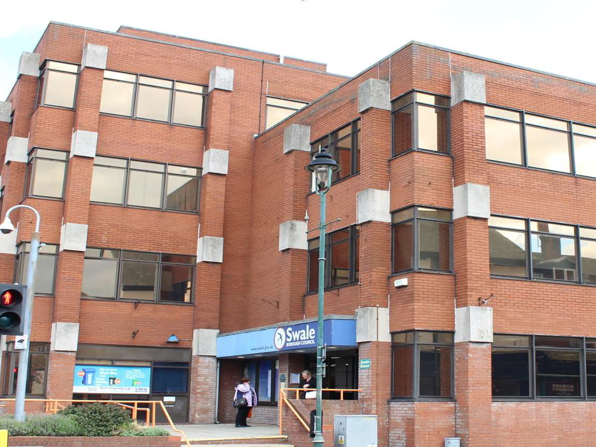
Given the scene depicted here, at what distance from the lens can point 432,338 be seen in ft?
68.1

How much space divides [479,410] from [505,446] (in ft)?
5.20

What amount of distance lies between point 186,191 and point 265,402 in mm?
8931

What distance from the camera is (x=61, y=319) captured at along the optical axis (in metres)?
27.9

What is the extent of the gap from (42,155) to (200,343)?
29.6 feet

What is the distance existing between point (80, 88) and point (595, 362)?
67.0 feet

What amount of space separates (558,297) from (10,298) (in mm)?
16171

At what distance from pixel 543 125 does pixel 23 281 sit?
18821 mm

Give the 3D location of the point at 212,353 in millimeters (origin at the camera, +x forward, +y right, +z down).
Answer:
(29628, -3161, 4829)

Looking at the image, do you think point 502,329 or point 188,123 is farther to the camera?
point 188,123

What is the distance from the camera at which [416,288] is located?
2070 cm

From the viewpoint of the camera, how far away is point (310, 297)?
2617 cm

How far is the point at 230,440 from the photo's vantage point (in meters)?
19.9

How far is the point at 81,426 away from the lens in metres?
16.5

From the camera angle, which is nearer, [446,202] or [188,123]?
[446,202]

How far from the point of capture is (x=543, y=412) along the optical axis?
843 inches

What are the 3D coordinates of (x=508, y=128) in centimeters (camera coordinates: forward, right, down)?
(2309, 623, -282)

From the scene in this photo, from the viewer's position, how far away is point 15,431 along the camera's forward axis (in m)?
16.0

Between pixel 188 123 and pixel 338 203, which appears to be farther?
pixel 188 123

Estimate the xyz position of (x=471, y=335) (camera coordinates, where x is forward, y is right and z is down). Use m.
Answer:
(20.29, 4.51, 2.91)

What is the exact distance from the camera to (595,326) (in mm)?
22784
